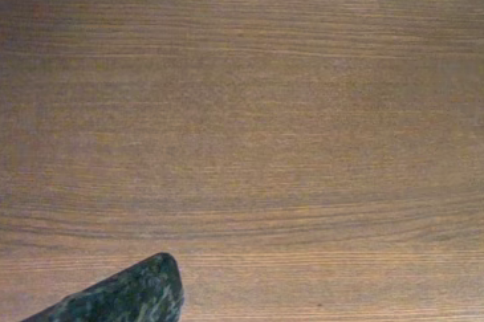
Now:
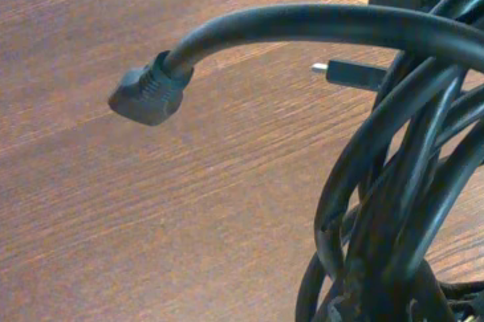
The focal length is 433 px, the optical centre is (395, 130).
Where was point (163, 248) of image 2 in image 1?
[329, 87]
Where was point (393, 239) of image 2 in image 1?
moved
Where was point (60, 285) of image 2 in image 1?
[229, 80]
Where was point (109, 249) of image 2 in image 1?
[282, 68]
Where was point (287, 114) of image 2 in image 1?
[478, 20]
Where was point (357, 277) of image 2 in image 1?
on the gripper
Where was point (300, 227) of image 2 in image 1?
[455, 120]
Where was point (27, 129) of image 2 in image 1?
out of view
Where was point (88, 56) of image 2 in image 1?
out of view
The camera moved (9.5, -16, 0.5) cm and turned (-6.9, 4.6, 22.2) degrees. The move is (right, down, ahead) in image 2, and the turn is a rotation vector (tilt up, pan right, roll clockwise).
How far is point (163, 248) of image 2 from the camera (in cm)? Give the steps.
Match in image 1: (329, 87)
Lens distortion: small
Without the rotation = (329, 87) rotated by (6.9, -4.6, -22.2) degrees = (270, 70)
Parallax in y = 70 − 248 = -178 px
Pixels from centre = 70 − 130 = -60 px
Depth = (focal length × move down − pixels from centre × move ahead) / parallax = (433 × (-16) − (-60) × 0.5) / (-178) = (-6928 − (-30)) / (-178) = -6898 / (-178) = 38.8 cm
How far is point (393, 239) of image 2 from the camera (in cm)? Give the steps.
Match in image 1: it moved, so can't triangulate
Estimated depth ≈ 9.2 cm
